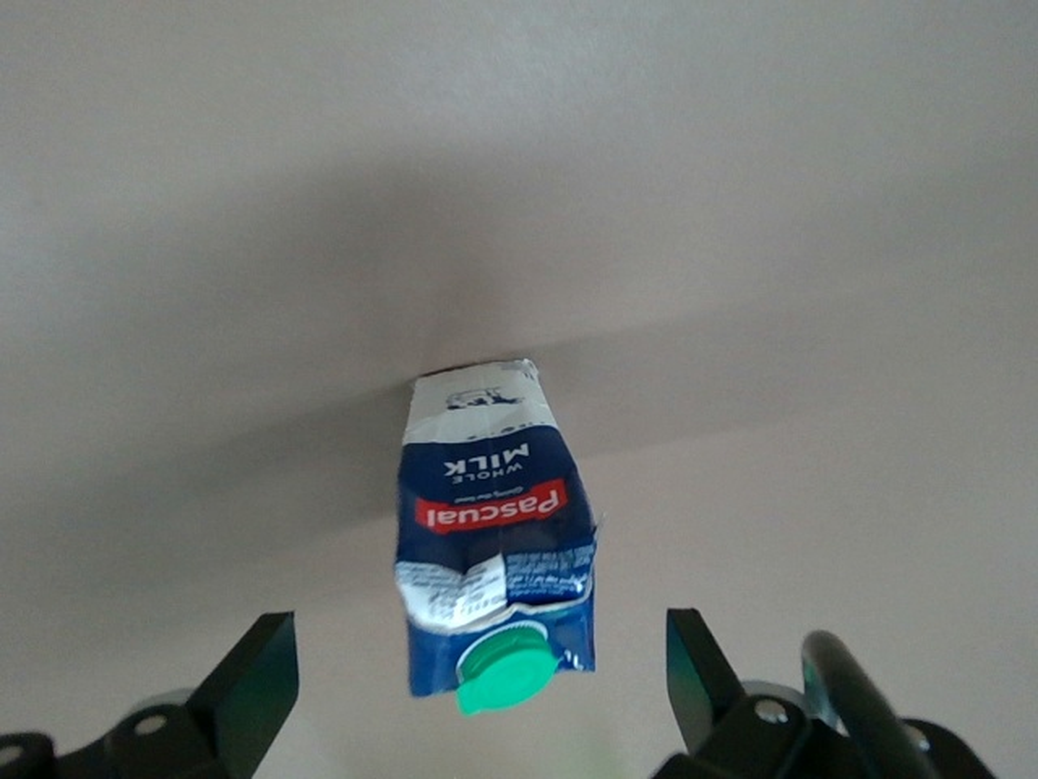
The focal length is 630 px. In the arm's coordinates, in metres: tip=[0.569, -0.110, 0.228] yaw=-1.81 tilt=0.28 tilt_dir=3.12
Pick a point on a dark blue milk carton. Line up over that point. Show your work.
Dark blue milk carton: at (495, 550)
Where the gripper would land: (476, 346)
Gap right in the picture ≈ 0.004 m
Gap up in the picture ≈ -0.005 m
Picture right, in the arm's axes = (cos(yaw), sin(yaw)) = (cos(-1.81), sin(-1.81)) = (-0.237, -0.972)
Picture up, in the arm's axes = (-sin(yaw), cos(yaw)) = (0.972, -0.237)
Move = gap right × picture right + gap up × picture up = 0.004 × (-0.237, -0.972) + (-0.005) × (0.972, -0.237) = (-0.006, -0.003) m
Target = tip + move = (0.569, -0.110) + (-0.006, -0.003) = (0.563, -0.113) m
Distance to move = √((-0.006)² + (-0.003)²) = 0.007 m
Already lined up (within 0.02 m)? 0.007 < 0.02, so yes
